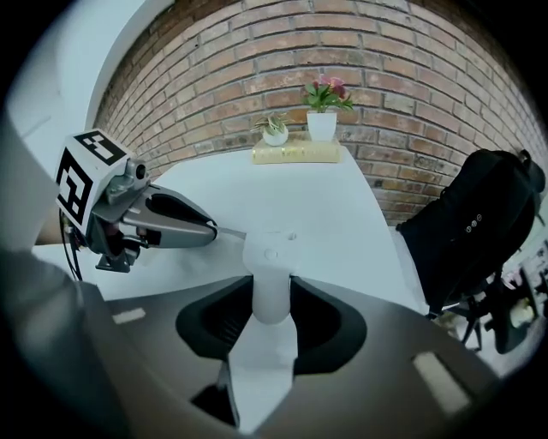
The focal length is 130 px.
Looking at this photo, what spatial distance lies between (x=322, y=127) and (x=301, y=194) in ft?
0.577

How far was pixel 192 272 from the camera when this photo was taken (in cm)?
15.2

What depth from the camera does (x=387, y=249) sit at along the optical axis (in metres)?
0.129

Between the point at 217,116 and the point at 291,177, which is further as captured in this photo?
the point at 217,116

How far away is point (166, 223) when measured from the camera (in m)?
0.110

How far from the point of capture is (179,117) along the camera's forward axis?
0.404 meters

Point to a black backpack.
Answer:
(467, 224)

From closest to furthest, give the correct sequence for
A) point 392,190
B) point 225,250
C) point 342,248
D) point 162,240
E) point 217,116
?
point 162,240
point 342,248
point 225,250
point 217,116
point 392,190

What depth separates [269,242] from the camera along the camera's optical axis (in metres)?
0.119

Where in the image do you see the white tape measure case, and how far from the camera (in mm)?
[271, 258], 110 mm

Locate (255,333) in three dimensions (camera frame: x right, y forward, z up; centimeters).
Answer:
(-1.8, 9.7, -11.4)

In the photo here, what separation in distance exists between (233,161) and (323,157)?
0.278 metres

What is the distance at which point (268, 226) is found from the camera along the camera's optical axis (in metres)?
0.186

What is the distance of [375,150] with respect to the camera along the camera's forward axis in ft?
1.149

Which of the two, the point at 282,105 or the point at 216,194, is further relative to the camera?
the point at 282,105

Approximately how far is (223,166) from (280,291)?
39.0cm

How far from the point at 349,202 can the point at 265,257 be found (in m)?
0.164

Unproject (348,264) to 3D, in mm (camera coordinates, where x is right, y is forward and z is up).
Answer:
(83, 129, -56)

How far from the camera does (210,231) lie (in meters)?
0.143
